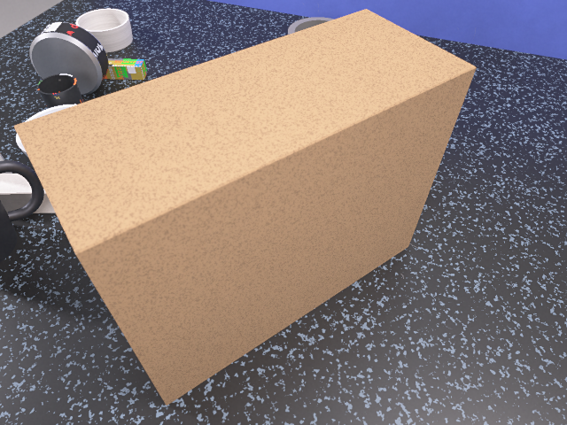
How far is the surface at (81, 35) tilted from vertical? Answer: 53 deg
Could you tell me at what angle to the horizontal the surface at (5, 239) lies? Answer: 83 deg
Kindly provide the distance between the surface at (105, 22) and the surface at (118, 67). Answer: 152 mm
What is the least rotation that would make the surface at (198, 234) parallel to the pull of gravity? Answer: 0 deg
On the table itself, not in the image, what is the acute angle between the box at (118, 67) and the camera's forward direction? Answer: 89 deg
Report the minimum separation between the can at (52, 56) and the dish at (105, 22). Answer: 79 mm
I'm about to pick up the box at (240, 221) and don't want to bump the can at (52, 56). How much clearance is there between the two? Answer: 297 mm
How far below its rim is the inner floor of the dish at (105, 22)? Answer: 30 mm
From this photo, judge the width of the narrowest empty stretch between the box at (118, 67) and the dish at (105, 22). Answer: 53 mm
